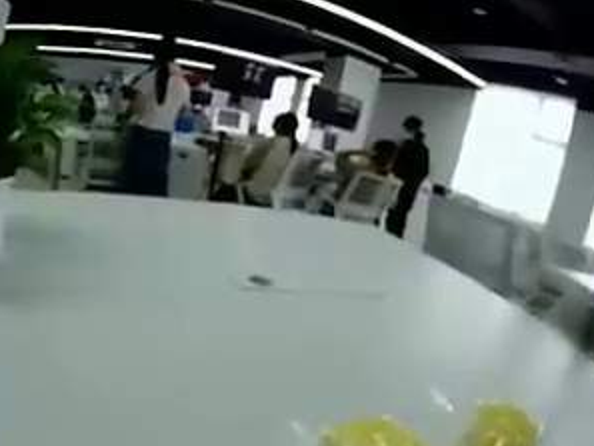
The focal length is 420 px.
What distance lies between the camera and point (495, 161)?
4917 mm

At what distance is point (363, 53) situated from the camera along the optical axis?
221.43 inches

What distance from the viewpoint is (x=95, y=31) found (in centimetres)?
537.8

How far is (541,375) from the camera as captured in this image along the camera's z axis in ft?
1.928

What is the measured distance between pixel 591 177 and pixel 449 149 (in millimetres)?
2064

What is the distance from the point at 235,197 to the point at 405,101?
4.104 meters

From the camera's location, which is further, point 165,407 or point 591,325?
point 591,325

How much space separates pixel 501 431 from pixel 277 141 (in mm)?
2811

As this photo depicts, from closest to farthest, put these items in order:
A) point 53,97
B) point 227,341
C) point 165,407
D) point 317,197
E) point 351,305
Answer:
point 165,407 < point 227,341 < point 53,97 < point 351,305 < point 317,197

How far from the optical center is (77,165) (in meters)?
3.215

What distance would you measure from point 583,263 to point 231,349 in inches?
148.99

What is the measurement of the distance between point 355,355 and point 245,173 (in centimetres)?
275.0

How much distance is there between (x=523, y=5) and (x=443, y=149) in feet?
9.116

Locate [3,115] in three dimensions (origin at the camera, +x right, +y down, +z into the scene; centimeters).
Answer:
(-37.2, -16.3, 44.3)

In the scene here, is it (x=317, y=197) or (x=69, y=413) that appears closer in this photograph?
(x=69, y=413)

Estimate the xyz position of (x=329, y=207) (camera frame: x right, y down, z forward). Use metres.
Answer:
(0.249, -0.126, 3.294)

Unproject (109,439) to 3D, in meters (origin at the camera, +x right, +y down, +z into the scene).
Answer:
(-0.142, 0.159, 0.265)

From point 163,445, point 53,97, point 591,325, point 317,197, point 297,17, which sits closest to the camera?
point 163,445

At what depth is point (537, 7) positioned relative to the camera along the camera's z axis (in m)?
2.873

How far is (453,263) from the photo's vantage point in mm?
1619

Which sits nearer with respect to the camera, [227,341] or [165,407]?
[165,407]

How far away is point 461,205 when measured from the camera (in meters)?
1.649

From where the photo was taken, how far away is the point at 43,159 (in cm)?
54.6
